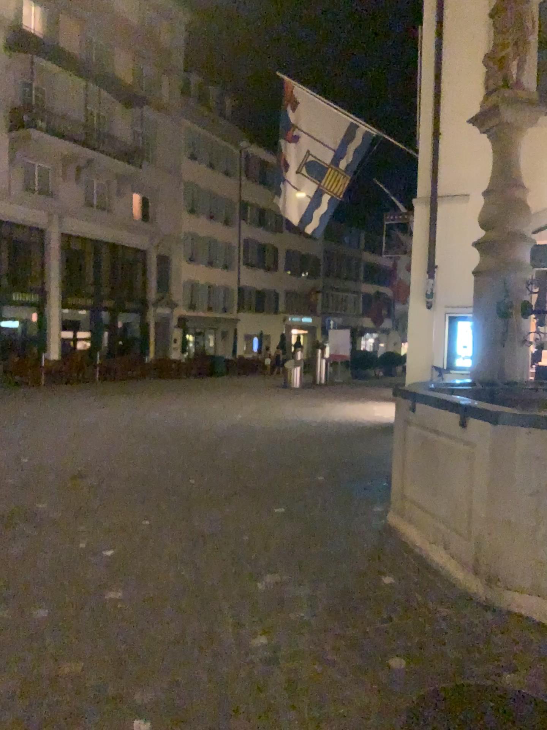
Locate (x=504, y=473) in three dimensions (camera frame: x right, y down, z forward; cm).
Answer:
(130, 65, 344)

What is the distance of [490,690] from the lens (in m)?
2.70

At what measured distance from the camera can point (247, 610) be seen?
3475 millimetres

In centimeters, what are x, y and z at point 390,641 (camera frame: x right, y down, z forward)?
(60, 145, 312)

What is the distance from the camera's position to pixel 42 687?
2.69 m

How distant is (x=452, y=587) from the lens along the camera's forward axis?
3686 mm

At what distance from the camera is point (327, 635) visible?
3.19m

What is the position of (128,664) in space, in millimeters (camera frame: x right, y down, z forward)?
(-688, 1465, 2920)

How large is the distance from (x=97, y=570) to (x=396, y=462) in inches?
92.2

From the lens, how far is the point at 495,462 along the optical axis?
3.50 meters

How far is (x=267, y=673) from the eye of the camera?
114 inches

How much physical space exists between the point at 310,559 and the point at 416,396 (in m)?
1.40

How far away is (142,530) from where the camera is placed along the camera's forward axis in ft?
15.2

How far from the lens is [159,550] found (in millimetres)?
4305

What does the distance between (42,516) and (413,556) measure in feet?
9.27
